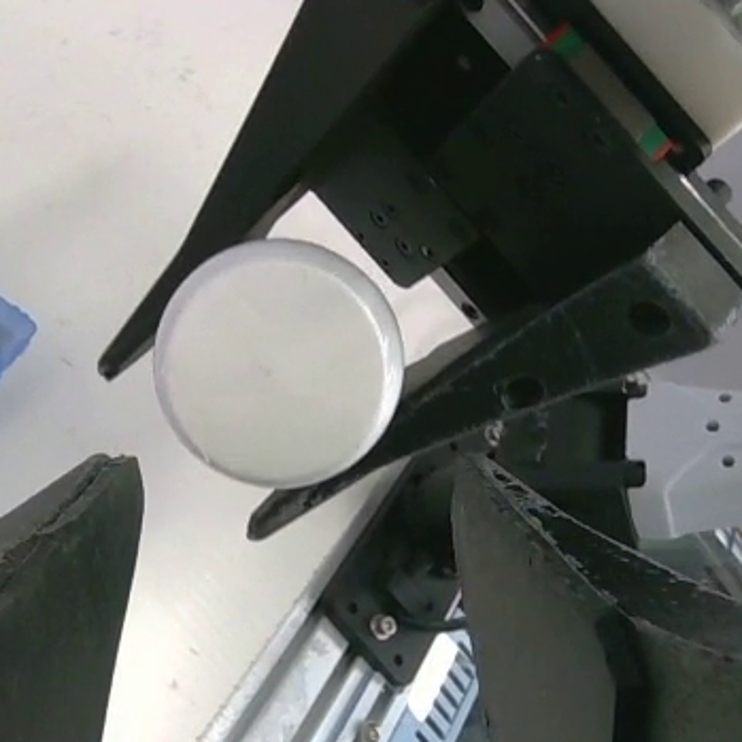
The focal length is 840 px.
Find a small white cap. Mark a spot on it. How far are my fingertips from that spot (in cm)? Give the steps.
Where the fingertips would meet: at (292, 470), depth ≈ 14.9 cm
Small white cap: at (279, 349), depth ≈ 14.5 cm
Ahead = object depth - fingertip depth = 14.5 - 14.9 = -0.4 cm
Right of the fingertips ≈ -0.2 cm
Down from the fingertips ≈ -2.1 cm
Distance = √(ahead² + right² + down²) = √((-0.4)² + (-0.2)² + (-2.1)²) = 2.1 cm
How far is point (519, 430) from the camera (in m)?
0.406
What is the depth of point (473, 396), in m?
0.180
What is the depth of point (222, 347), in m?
0.144
